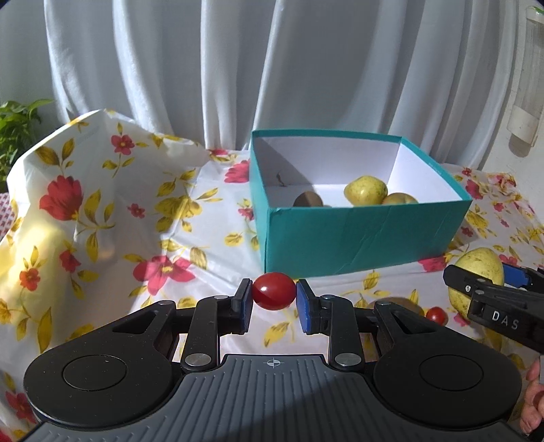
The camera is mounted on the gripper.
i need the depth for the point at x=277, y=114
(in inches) 19.6 in
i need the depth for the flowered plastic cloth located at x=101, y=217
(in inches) 12.0 in
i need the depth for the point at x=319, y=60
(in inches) 17.0 in
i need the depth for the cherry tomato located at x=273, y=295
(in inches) 5.3 in
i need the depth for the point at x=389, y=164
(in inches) 17.8 in
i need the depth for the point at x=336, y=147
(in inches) 16.4 in
